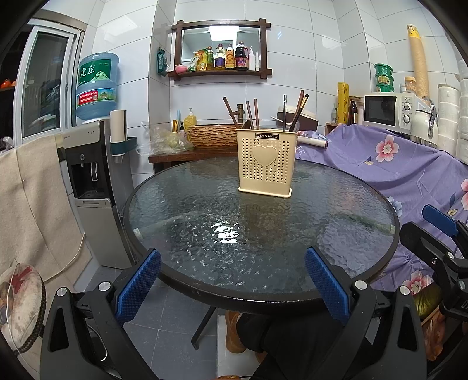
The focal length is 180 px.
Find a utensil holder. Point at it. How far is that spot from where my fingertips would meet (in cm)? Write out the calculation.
Where the fingertips would meet: at (233, 243), depth ≈ 13.1 cm
Utensil holder: at (267, 152), depth ≈ 39.2 cm
Ahead = object depth − fingertip depth = 39.2 − 13.1 = 26.1 cm
Right of the fingertips ≈ 7.5 cm
Down from the fingertips ≈ -13.5 cm
Total distance = √(ahead² + right² + down²) = √(26.1² + 7.5² + (-13.5)²) = 30.3 cm
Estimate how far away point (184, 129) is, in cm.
120.0
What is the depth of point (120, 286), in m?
0.066
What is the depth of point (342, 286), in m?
0.066
